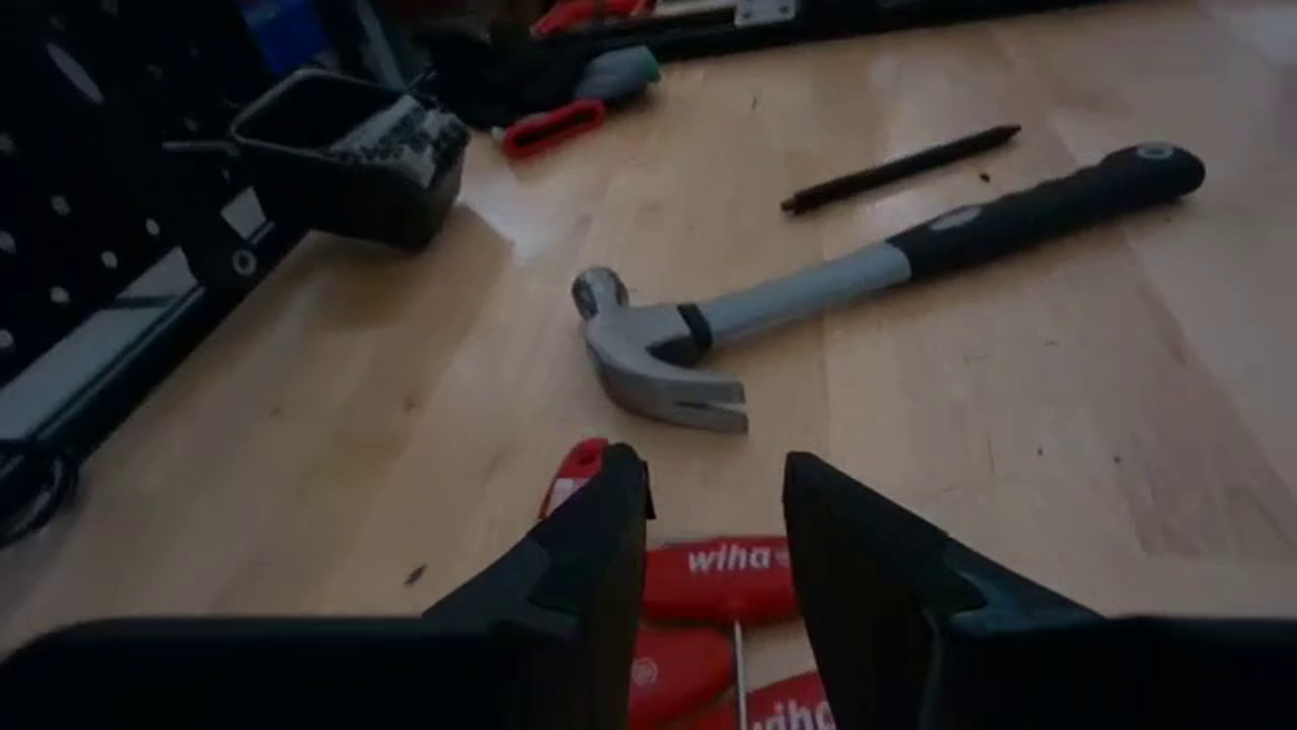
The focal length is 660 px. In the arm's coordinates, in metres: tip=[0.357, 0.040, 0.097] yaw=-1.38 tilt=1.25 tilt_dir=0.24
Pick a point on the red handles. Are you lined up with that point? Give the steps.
Red handles: at (708, 578)
Going straight down, the gripper lands: below the image
Gap right in the image: about -0.008 m
Gap up in the image: about 0.041 m
Image right, in the arm's axes = (cos(yaw), sin(yaw)) = (cos(-1.38), sin(-1.38)) = (0.190, -0.982)
Image up, in the arm's axes = (-sin(yaw), cos(yaw)) = (0.982, 0.190)
Move = gap right * image right + gap up * image up = -0.008 * (0.190, -0.982) + 0.041 * (0.982, 0.190) = (0.039, 0.016) m
Target = tip + move = (0.357, 0.040) + (0.039, 0.016) = (0.396, 0.056) m
Length of the move = sqrt(0.039^2 + 0.016^2) = 0.042 m
Lined up (within 0.02 m)? 0.042 >= 0.02, so no
